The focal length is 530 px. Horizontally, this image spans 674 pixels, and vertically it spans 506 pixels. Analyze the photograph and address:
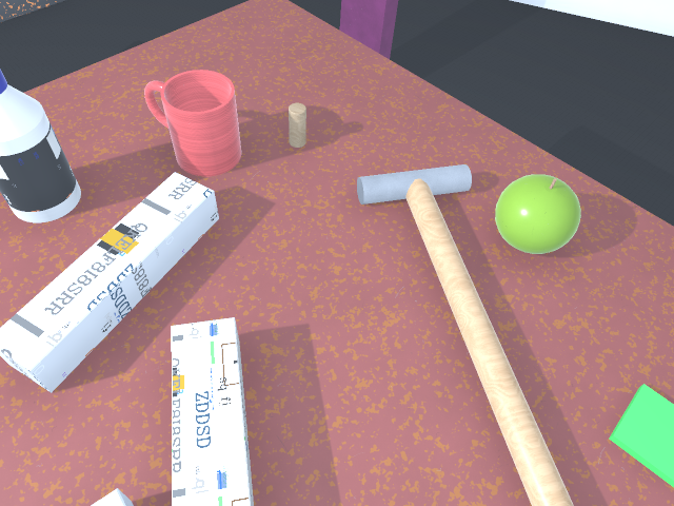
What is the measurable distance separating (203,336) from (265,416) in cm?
7.4

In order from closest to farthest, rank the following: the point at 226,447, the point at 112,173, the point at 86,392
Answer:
the point at 226,447 → the point at 86,392 → the point at 112,173

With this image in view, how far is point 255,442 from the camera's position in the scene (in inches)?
14.81

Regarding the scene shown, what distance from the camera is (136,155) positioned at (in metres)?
0.545

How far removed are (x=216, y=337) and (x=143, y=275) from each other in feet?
0.314

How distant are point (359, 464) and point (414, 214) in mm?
231

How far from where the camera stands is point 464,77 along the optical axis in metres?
1.930

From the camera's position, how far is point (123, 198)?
0.508 meters

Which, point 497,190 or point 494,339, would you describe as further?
point 497,190

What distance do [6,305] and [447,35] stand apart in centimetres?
202.2

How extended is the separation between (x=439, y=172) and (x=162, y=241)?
0.266m

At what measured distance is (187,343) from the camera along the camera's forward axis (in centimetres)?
37.6

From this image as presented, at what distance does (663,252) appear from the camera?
0.505 m

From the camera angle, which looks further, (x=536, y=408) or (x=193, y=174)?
(x=193, y=174)

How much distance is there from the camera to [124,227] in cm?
43.8

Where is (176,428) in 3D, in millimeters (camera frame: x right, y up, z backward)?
(-103, -112, -339)

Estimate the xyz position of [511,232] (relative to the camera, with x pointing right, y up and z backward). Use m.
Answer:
(0.153, 0.018, -0.465)

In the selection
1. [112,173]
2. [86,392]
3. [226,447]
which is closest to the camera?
[226,447]

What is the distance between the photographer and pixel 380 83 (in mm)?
644

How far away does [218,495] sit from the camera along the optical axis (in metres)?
0.316

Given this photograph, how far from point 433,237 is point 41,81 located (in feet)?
5.851

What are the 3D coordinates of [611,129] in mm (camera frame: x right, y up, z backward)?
(929, 419, -1794)
